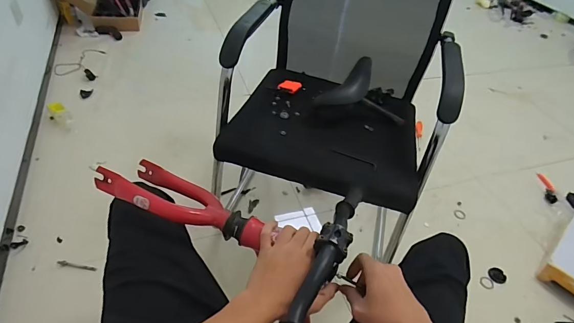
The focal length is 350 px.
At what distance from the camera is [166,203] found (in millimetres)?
520

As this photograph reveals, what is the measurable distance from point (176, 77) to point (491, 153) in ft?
5.599

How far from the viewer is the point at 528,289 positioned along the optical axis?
111.7cm

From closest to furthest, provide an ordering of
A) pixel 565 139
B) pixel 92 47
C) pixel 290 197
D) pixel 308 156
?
pixel 308 156, pixel 290 197, pixel 565 139, pixel 92 47

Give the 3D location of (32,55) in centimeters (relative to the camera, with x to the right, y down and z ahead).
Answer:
(-109.4, -45.4, 151.0)

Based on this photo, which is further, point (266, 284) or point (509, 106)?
point (509, 106)

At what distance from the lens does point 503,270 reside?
1171 mm

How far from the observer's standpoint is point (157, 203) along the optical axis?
0.517 metres

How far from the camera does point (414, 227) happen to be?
1301 millimetres

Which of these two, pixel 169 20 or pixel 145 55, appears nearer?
pixel 145 55

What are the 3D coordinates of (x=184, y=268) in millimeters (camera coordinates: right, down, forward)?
(-147, 155, 507)

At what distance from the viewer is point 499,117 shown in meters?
1.830

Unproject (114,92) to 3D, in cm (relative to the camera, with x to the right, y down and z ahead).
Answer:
(-84.3, -33.8, 171.5)

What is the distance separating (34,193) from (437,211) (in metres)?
1.417

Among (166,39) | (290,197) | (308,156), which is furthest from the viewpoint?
(166,39)

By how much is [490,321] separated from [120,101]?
1.711m

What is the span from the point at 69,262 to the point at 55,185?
0.897ft

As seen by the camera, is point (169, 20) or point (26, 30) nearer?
point (26, 30)

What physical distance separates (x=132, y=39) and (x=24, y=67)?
756 millimetres

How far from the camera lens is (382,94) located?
1.013 metres

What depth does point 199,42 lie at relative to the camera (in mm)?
2241

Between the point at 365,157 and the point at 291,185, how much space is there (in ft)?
1.825

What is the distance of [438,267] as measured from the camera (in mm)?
544
